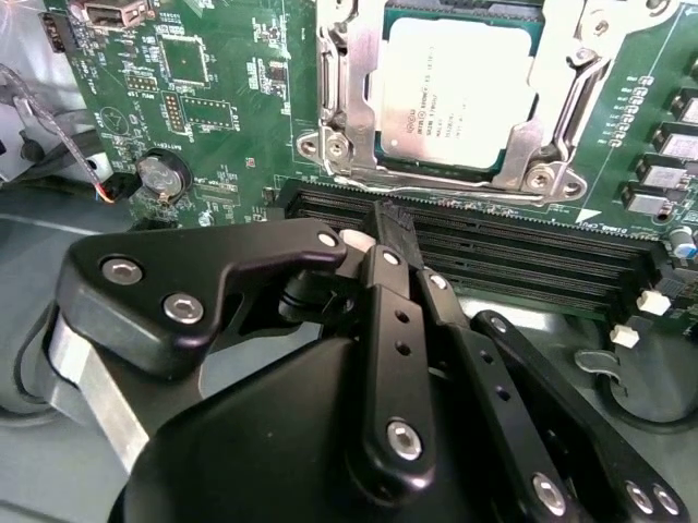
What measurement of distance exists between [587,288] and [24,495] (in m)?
0.208

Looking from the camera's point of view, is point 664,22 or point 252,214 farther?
point 252,214

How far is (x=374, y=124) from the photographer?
0.141m

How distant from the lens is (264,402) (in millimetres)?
68

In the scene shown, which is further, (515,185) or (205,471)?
(515,185)

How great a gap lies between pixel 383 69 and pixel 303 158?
0.050 meters

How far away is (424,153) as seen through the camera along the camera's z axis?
14.3 centimetres

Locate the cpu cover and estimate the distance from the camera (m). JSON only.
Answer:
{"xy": [347, 104], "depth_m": 0.139}

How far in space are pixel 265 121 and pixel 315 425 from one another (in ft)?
0.402

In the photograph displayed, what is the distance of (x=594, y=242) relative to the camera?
0.155 meters

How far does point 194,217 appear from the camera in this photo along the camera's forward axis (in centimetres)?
20.4

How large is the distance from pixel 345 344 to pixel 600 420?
6.0 cm

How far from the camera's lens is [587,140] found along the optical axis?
13.5 centimetres

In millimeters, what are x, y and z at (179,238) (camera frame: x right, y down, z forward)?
(-34, -4, 88)

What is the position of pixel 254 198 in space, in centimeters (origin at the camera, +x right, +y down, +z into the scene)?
(-4.0, -2.6, 18.7)

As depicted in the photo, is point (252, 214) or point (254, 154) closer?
point (254, 154)

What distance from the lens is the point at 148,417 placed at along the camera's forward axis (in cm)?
6.4

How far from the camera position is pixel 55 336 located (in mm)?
73
